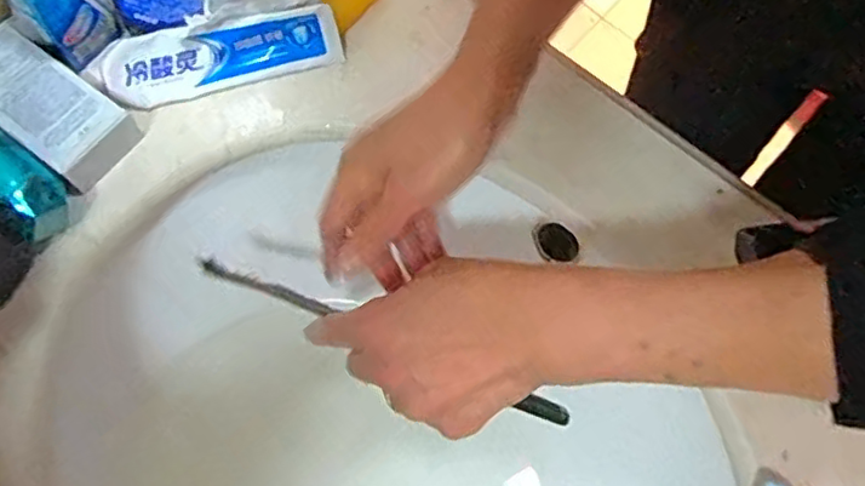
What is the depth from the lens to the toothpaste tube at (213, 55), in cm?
45.6
